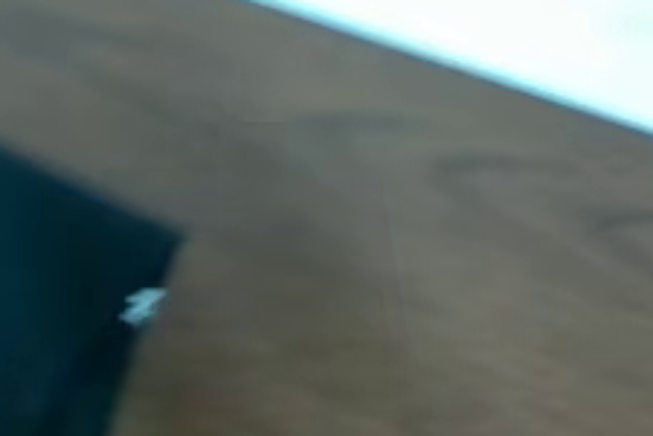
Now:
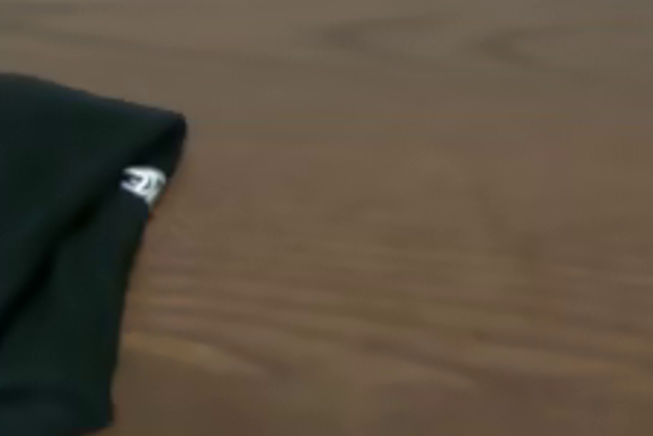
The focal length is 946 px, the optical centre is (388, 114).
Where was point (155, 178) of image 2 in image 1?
[156, 300]
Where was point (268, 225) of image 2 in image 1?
[232, 356]
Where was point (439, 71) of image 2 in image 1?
[401, 198]
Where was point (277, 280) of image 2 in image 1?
[229, 419]
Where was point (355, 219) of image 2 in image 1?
[298, 365]
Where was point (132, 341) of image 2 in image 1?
out of view
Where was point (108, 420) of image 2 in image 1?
out of view
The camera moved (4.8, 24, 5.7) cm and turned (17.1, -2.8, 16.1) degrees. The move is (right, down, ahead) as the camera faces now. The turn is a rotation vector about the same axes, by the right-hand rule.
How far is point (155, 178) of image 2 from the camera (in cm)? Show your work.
In image 1: (156, 300)
Lens distortion: small
Without the rotation = (156, 300) rotated by (-17.1, 2.8, -16.1) degrees = (289, 675)
Shift in y = 675 − 178 = 497 px
Pixels from centre = 675 − 114 = 561 px
Depth = (focal length × move down − pixels from centre × move ahead) / shift = (946 × 24 − 561 × 5.7) / 497 = (22704 − 3197.7) / 497 = 19506.3 / 497 = 39.2 cm
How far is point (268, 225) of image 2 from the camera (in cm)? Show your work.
In image 1: (232, 356)
Lens distortion: small
Without the rotation = (232, 356) rotated by (-17.1, 2.8, -16.1) degrees = (386, 720)
Shift in y = 720 − 225 = 495 px
Pixels from centre = 720 − 114 = 606 px
Depth = (focal length × move down − pixels from centre × move ahead) / shift = (946 × 24 − 606 × 5.7) / 495 = (22704 − 3454.2) / 495 = 19249.8 / 495 = 38.9 cm
